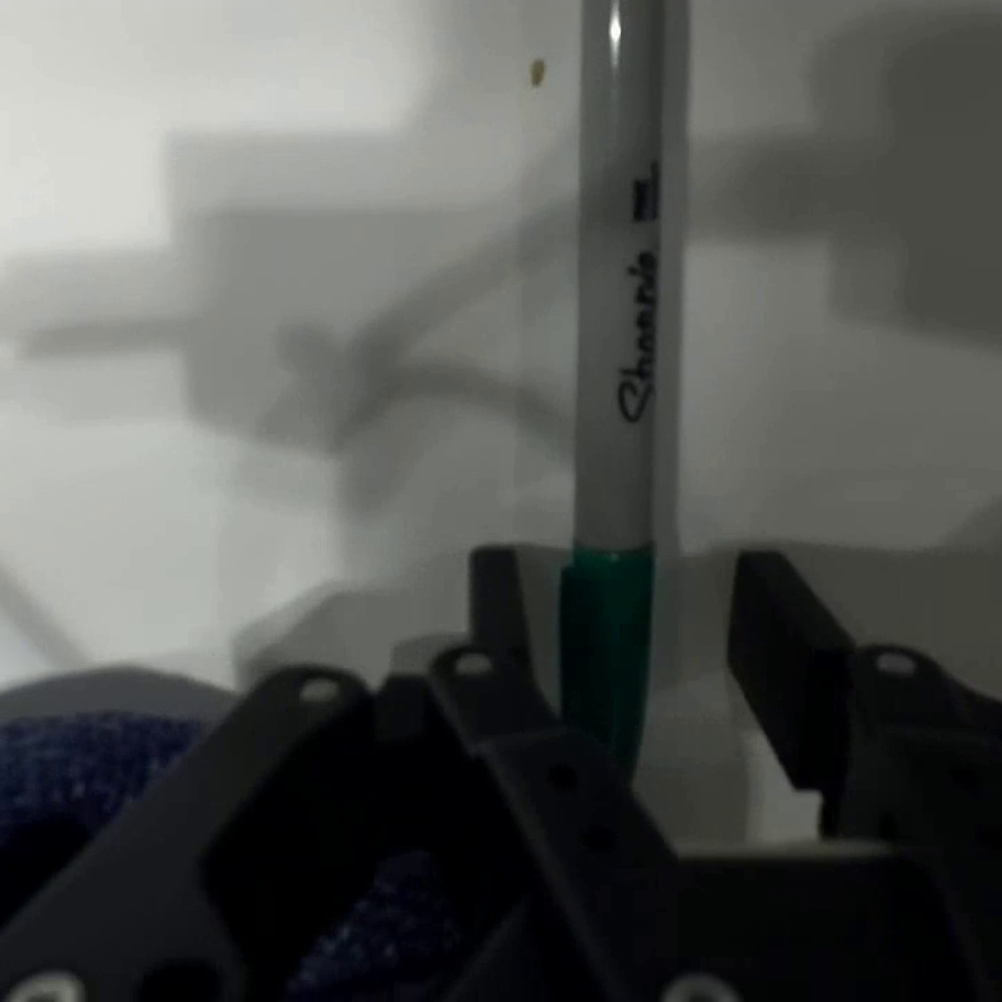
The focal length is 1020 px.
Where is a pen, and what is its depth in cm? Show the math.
Location: (608, 575)
Opposite edges: (576, 382), (654, 385)
Apparent size = √((654 − 576)² + (385 − 382)²) = 78 px
True size ≈ 1.1 cm
Depth = focal length × true size ÷ apparent size = 1020 × 1.1 ÷ 78 = 14.4 cm
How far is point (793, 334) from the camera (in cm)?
15.5
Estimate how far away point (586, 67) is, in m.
0.138
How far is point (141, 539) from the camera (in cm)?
16.1
